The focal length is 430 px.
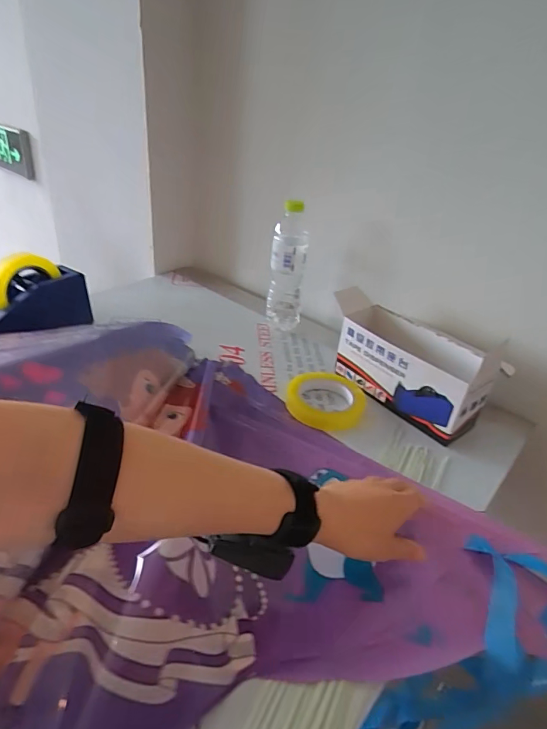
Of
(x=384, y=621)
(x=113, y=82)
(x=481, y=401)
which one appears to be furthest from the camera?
(x=113, y=82)

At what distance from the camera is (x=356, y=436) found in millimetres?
616

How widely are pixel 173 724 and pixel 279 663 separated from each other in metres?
0.087

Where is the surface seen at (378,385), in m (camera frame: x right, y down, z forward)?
(0.153, 0.031, 0.633)

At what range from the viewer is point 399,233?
76.3 cm

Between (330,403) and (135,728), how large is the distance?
0.443 metres

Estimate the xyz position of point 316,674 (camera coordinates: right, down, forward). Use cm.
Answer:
(3.3, 24.0, 33.2)

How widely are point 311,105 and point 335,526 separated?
43.2 cm

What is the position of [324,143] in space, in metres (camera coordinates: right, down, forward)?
(0.065, -0.284, 0.554)

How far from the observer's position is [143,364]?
56.3cm

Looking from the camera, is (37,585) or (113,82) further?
(113,82)

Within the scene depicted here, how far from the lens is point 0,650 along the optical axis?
0.324m

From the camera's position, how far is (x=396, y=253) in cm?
80.8

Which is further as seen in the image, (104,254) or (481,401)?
(104,254)

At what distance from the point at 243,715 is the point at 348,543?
143 millimetres

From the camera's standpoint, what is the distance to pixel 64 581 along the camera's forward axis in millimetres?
371

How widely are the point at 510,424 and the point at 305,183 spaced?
471 millimetres

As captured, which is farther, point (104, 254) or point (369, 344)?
point (104, 254)

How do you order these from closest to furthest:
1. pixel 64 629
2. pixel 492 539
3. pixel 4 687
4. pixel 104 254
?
pixel 4 687 → pixel 64 629 → pixel 492 539 → pixel 104 254

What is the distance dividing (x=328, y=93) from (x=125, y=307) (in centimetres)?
54.8

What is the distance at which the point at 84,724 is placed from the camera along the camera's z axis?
282 millimetres

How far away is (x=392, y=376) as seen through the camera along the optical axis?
0.606 m

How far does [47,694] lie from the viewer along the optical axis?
11.85 inches
